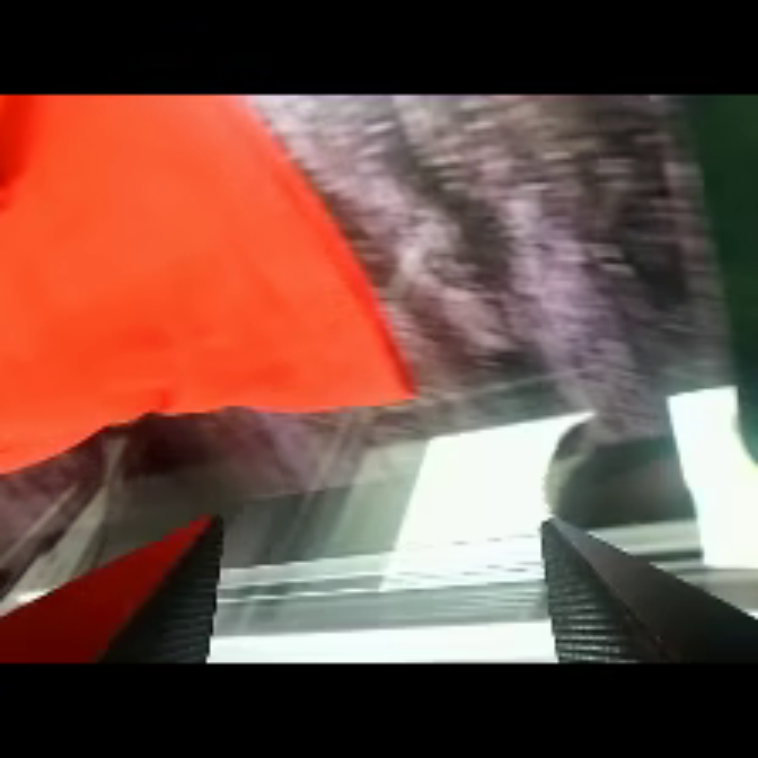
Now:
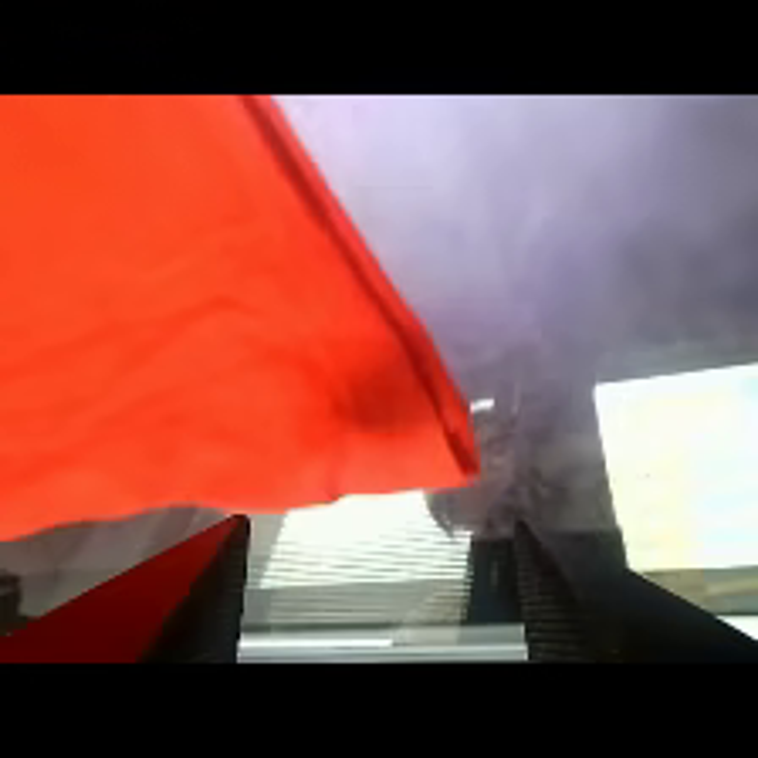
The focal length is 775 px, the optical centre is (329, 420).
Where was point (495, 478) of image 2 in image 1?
moved
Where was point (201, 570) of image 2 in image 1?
on the gripper
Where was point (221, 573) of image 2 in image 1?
on the gripper
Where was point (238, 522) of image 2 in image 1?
on the gripper
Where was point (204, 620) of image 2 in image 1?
on the gripper
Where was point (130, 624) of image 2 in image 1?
on the gripper
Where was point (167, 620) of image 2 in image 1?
on the gripper
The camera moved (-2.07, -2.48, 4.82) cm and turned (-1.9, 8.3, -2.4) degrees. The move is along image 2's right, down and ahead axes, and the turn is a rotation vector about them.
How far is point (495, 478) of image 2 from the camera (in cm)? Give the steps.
In image 1: it moved, so can't triangulate
Depth: about 21.1 cm
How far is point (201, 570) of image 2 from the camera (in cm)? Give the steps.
In image 1: it moves with the camera, so can't triangulate
Depth: about 13.4 cm
